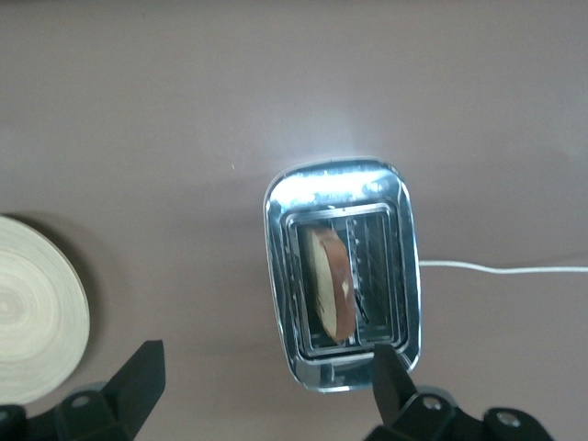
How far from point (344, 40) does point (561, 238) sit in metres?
0.449

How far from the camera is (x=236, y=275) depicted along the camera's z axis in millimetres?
557

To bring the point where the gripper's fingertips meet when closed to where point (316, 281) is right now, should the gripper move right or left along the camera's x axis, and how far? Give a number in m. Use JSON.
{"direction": "right", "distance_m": 0.032}

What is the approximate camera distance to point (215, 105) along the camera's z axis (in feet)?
1.716

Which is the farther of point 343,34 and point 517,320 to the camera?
point 517,320

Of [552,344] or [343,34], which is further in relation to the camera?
[552,344]

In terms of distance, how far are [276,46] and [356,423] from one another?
61.1 cm

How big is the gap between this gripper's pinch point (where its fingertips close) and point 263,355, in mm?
443

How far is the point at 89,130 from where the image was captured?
52.9cm

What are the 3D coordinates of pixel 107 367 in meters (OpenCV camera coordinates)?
(-0.313, 0.240, 0.582)

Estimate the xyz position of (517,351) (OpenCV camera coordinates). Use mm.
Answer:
(360, 211, 573)

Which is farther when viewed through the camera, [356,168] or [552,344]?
[552,344]

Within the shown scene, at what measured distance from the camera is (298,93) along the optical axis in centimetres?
52.0

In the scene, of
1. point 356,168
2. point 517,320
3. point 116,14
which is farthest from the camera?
point 517,320

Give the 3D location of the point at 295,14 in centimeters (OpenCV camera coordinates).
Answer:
(-0.1, -29.8, 50.6)

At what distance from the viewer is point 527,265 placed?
55.4 centimetres

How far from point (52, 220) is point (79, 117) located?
16.5cm

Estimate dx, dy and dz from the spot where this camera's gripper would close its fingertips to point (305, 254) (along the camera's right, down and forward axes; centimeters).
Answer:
(2.0, -2.6, 20.9)

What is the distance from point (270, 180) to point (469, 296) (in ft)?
1.188

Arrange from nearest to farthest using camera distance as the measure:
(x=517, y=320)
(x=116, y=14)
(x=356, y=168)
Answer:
1. (x=356, y=168)
2. (x=116, y=14)
3. (x=517, y=320)

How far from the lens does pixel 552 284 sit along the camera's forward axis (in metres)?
0.557

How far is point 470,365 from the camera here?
577 millimetres

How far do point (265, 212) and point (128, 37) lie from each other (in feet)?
1.189

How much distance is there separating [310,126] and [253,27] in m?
0.163

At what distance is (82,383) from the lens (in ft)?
1.924

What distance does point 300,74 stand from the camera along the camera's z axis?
51.7 centimetres

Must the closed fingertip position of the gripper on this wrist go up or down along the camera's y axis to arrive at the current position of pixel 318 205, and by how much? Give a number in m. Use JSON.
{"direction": "up", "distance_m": 0.076}
